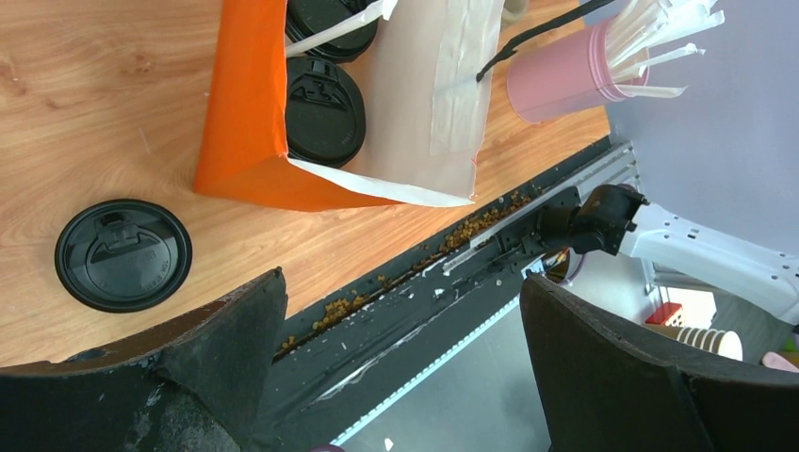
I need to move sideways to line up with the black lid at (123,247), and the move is 23 cm left.
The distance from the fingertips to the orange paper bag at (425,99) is 16 cm.
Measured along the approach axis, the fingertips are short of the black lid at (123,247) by 12 cm.
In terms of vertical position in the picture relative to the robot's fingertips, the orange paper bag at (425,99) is further up.
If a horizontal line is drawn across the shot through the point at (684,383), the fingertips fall above it.
